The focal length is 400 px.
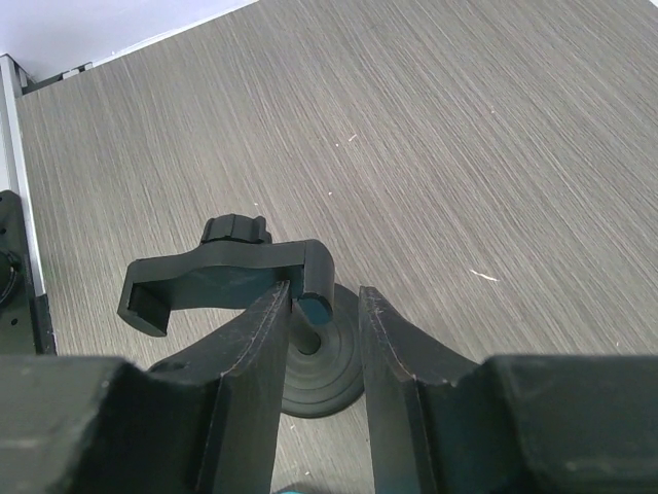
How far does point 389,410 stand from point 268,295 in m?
0.065

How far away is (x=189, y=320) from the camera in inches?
14.02

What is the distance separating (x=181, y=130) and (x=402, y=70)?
0.815 ft

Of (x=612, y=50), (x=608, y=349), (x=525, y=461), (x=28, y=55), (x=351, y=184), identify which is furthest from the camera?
(x=28, y=55)

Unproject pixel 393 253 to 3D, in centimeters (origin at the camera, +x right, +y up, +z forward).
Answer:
(5.6, -0.6, 36.0)

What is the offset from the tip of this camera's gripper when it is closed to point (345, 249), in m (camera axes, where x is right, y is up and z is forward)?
(0.017, 0.015, 0.217)

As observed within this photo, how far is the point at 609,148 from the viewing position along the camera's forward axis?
1.237 feet

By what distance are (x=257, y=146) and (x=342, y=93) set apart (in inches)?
4.28

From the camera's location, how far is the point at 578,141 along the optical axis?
0.383m

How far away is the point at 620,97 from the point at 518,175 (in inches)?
5.52

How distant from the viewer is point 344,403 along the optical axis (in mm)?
318

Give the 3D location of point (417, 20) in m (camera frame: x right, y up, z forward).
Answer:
(0.101, 0.261, 0.460)

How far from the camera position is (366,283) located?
1.159 ft

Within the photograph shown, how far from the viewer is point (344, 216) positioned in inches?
14.89

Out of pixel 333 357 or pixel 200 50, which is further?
pixel 200 50

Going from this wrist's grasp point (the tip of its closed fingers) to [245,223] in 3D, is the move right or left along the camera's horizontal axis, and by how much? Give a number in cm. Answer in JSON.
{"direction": "left", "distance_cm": 3.0}

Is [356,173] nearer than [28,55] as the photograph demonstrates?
Yes

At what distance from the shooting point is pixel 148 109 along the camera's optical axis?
45.1 cm

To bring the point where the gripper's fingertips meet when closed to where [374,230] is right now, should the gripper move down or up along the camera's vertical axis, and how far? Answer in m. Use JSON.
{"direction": "up", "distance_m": 0.033}

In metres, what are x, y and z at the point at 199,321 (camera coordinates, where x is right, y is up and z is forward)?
(-0.115, -0.066, 0.355)

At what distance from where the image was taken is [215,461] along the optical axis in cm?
6.1

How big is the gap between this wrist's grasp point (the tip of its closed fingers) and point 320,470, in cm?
21.6

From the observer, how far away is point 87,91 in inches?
18.54

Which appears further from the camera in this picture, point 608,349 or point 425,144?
point 425,144

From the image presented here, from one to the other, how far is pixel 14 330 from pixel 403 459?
1.366ft

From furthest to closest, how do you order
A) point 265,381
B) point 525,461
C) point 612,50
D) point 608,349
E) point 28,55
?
1. point 28,55
2. point 612,50
3. point 608,349
4. point 265,381
5. point 525,461

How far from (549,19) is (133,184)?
0.487m
